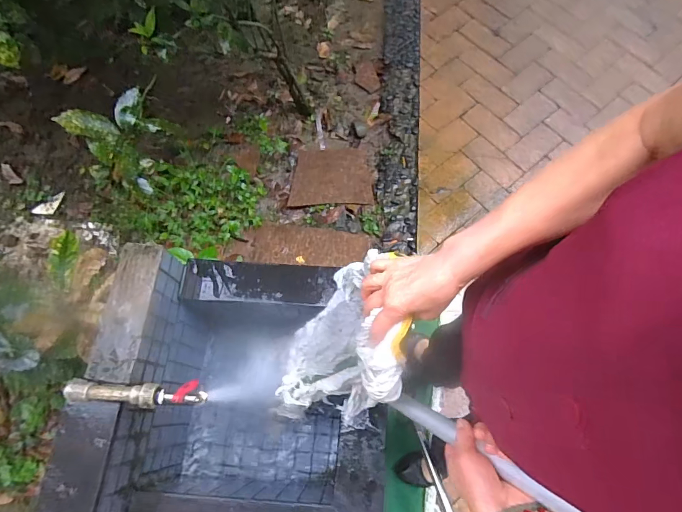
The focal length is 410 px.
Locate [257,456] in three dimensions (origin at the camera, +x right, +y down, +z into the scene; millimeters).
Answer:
(-230, 554, 1131)

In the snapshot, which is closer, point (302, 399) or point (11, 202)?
point (302, 399)

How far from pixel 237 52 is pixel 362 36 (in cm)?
67.3

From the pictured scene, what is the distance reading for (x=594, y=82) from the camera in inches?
64.08

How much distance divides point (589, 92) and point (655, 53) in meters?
0.373

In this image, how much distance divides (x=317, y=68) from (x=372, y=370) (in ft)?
4.929

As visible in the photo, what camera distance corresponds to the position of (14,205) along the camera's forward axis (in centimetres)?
145.9

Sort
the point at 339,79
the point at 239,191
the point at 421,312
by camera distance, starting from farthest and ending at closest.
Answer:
the point at 339,79, the point at 239,191, the point at 421,312

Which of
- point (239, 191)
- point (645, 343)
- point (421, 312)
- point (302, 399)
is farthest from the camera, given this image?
point (239, 191)

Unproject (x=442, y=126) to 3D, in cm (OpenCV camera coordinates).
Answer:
(39.2, -49.6, 155.1)

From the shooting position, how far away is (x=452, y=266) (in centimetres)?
42.7

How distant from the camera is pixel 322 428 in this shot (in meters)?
1.175

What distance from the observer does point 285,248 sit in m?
1.412

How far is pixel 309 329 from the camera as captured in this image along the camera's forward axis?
81.1 centimetres

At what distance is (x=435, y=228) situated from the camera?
1.425m

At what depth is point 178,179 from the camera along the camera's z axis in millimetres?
1465

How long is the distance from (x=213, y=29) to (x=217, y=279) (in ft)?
2.583

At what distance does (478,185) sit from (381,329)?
45.44 inches

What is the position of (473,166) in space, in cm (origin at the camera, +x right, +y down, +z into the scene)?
(49.3, -33.0, 149.9)

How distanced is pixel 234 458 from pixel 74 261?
0.660m

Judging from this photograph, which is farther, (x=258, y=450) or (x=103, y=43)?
(x=103, y=43)

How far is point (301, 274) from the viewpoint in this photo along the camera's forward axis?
1.020 meters

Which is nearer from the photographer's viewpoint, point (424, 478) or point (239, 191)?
point (424, 478)
